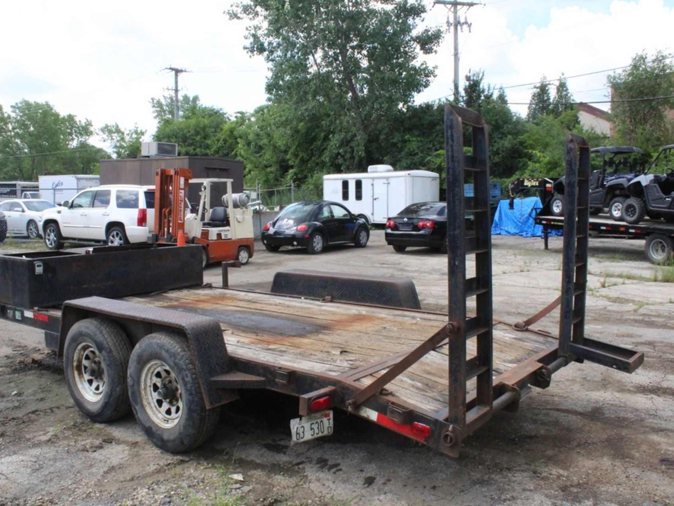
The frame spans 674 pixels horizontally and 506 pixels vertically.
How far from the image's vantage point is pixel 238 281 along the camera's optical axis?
12.1 meters

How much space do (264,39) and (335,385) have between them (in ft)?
95.5

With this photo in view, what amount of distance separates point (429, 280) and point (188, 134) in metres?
44.1

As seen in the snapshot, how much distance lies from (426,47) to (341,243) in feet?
54.9

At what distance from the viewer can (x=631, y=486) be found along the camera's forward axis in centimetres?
362

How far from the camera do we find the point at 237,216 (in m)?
14.6

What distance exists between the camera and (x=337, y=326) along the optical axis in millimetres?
4955

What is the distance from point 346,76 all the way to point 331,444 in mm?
27631

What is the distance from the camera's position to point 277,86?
30.5 meters

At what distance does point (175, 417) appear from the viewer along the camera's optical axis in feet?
13.1

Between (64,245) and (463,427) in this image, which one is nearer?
(463,427)

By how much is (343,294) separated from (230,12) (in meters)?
28.0

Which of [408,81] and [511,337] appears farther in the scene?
[408,81]

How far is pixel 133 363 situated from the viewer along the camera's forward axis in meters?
4.14

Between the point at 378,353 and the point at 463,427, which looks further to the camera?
the point at 378,353

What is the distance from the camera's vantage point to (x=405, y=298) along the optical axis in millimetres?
5769

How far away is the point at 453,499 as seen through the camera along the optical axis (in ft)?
11.3

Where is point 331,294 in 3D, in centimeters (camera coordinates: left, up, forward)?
(6, -40, 616)

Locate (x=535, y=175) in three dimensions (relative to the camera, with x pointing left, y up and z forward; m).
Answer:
(-9.30, 3.61, 29.73)

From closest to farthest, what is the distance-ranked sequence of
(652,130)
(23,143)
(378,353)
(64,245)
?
(378,353)
(64,245)
(652,130)
(23,143)

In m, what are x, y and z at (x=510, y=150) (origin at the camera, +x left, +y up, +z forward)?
(-8.70, 5.17, 31.85)

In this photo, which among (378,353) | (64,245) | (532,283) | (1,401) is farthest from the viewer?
(64,245)

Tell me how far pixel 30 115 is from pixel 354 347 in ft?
270
